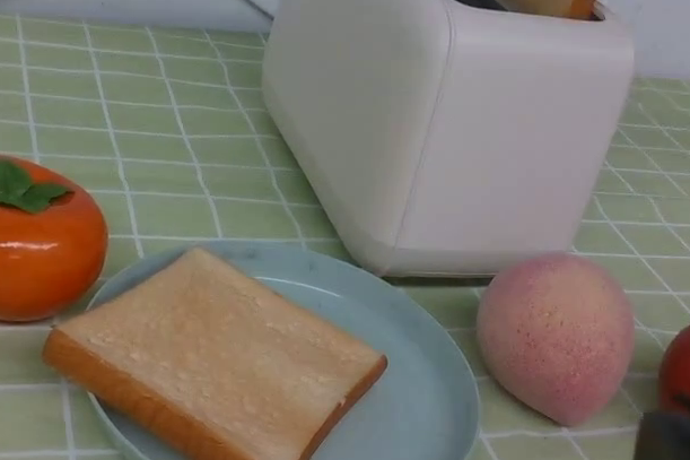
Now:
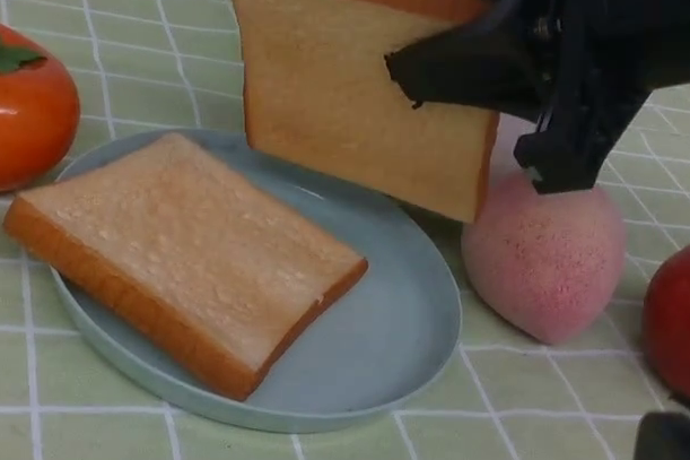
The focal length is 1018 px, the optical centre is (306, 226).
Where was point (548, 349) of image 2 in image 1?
[568, 431]
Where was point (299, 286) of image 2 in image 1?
[322, 389]
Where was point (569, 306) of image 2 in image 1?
[584, 389]
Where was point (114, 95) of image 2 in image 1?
[139, 212]
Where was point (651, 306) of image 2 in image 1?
[664, 383]
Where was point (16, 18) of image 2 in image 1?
[45, 145]
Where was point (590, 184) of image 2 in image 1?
moved
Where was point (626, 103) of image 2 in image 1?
moved
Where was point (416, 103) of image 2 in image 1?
moved
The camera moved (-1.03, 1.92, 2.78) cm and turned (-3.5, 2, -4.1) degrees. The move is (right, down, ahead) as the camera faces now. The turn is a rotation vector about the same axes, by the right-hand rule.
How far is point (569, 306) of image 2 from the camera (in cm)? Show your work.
Match in image 1: (584, 389)
Lens distortion: small
Corrected for the turn = (584, 389) rotated by (3.5, -2, 4.1) degrees = (534, 342)
Parallax in y = 342 - 306 = 36 px
Pixels from centre = 342 - 226 = 116 px
Depth = (focal length · move down - pixels from centre · move ahead) / parallax = (1018 · 1.92 - 116 · 2.78) / 36 = (1954.56 - 322.48) / 36 = 1632.08 / 36 = 45.3 cm
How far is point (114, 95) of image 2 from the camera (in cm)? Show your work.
Match in image 1: (139, 212)
Lens distortion: small
Corrected for the turn = (139, 212) rotated by (3.5, -2, 4.1) degrees = (105, 136)
Parallax in y = 136 - 95 = 41 px
Pixels from centre = 136 - 226 = -90 px
Depth = (focal length · move down - pixels from centre · move ahead) / parallax = (1018 · 1.92 - (-90) · 2.78) / 41 = (1954.56 - (-250.2)) / 41 = 2204.76 / 41 = 53.8 cm
